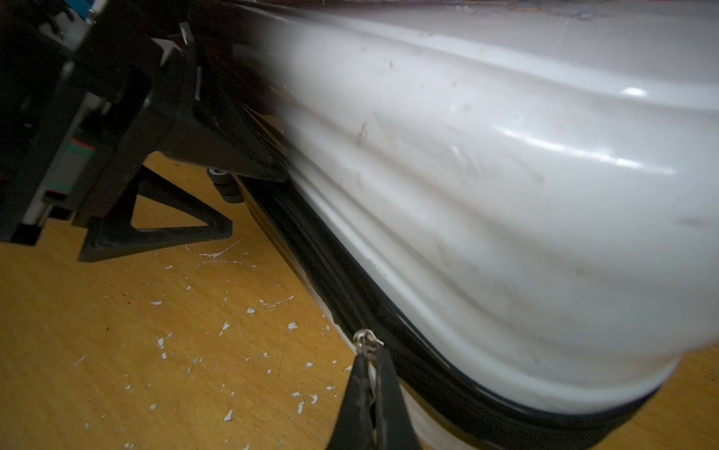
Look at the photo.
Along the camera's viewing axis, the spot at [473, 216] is six centimetres out.
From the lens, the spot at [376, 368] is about eight centimetres away.
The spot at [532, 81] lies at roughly six centimetres from the camera.
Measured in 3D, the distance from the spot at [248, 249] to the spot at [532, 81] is thirty-three centimetres.
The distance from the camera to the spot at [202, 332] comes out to twenty-five centimetres.
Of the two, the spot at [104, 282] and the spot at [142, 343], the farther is the spot at [104, 282].
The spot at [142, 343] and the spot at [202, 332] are six centimetres apart.
